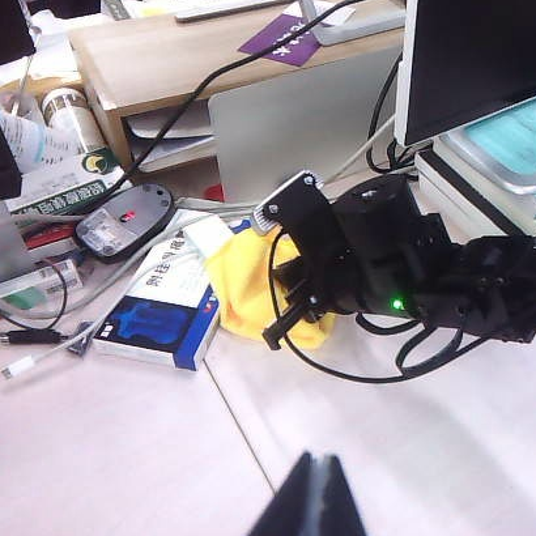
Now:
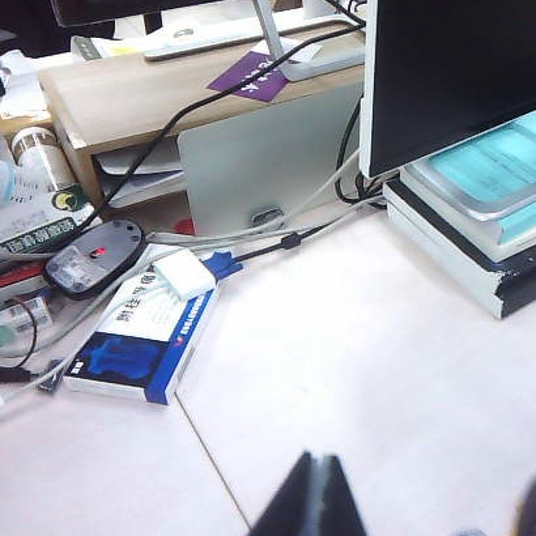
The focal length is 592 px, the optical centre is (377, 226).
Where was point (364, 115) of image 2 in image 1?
[401, 82]
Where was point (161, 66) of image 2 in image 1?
[192, 27]
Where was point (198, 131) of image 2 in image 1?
[228, 95]
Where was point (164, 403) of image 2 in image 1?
[192, 369]
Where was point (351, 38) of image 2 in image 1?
[384, 1]
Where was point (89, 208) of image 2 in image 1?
[119, 171]
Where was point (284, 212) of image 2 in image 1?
hidden
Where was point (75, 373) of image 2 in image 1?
[104, 336]
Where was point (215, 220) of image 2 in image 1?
[245, 187]
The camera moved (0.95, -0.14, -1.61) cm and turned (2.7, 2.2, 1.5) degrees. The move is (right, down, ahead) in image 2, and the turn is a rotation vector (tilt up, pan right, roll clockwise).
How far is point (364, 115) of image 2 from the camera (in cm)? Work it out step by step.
Same point in image 1: (401, 82)
Lens distortion: small
With the camera's turn undone = (401, 82) rotated by (-2.7, -2.2, -1.5) degrees = (375, 111)
Shift in x = 375 - 364 = 11 px
Pixels from centre = 375 - 377 = -2 px
Depth = (focal length * move right - pixels from centre * move ahead) / shift = (592 * 0.95 - (-2) * (-1.61)) / 11 = (562.4 - 3.22) / 11 = 559.18 / 11 = 50.8 cm
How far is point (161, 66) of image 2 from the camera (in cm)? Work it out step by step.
Same point in image 1: (192, 27)
Lens distortion: small
With the camera's turn undone = (192, 27) rotated by (-2.7, -2.2, -1.5) degrees = (165, 60)
Shift in y = 60 - 66 = -6 px, too small to triangulate
Depth ≈ 78.4 cm
